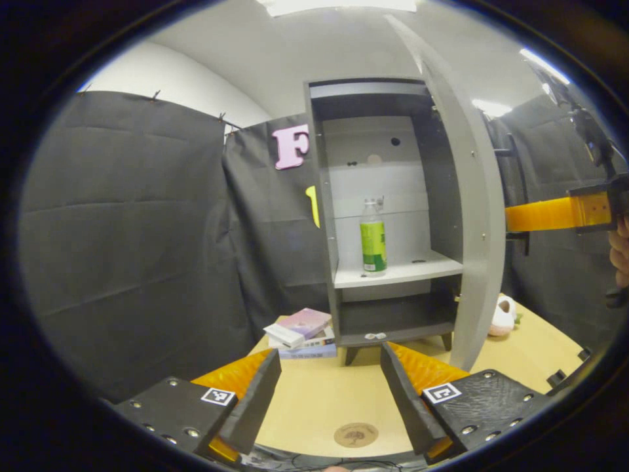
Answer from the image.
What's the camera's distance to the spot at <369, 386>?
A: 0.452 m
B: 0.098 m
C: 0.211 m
A: 0.452 m
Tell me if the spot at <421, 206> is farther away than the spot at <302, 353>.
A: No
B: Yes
B: Yes
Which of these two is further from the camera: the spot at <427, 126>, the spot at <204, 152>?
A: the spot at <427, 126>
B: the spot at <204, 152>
B: the spot at <204, 152>
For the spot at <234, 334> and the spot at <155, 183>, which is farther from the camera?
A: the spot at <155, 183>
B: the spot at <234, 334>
B: the spot at <234, 334>
